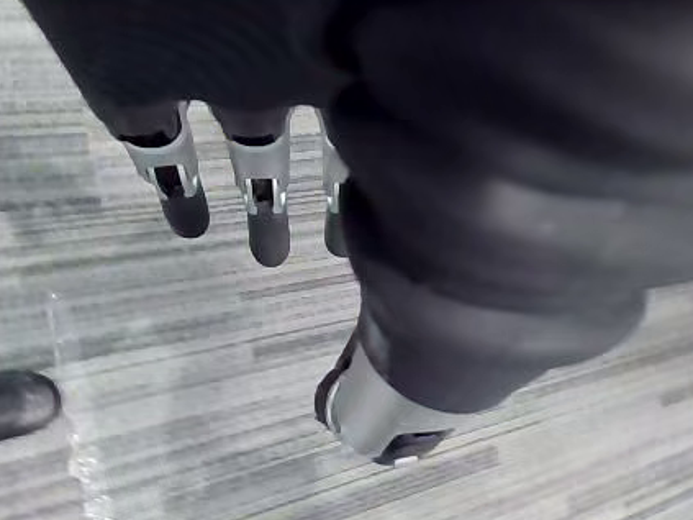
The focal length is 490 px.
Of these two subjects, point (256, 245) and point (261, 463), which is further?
point (261, 463)

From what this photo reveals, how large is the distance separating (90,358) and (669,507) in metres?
0.932

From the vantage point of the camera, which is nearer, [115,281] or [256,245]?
[256,245]

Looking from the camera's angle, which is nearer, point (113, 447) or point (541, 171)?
point (541, 171)

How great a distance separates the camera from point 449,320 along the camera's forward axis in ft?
0.244

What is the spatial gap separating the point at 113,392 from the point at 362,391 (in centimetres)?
51.2

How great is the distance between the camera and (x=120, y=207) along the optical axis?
1.838 feet

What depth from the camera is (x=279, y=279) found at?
2.027ft

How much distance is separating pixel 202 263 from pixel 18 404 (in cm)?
24.1

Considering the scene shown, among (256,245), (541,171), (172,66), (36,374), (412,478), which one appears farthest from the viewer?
(412,478)

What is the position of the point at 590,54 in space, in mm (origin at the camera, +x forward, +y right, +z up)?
(48, 22, 18)

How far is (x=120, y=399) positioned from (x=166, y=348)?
0.240 feet

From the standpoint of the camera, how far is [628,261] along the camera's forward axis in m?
0.065

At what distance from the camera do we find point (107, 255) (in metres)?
0.546

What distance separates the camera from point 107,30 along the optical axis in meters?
0.077

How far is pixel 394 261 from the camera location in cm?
7.3

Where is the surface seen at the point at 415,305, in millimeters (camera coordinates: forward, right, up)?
(74, 10, -7)

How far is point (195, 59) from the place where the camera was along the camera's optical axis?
81 millimetres

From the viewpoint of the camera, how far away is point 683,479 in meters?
0.843

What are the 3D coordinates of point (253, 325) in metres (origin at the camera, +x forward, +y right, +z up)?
(0.594, -0.114, -0.081)

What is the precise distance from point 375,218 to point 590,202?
27mm

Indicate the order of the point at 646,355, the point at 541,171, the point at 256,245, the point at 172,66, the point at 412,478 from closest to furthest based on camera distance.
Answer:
1. the point at 541,171
2. the point at 172,66
3. the point at 256,245
4. the point at 412,478
5. the point at 646,355

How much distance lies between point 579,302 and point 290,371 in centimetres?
55.9
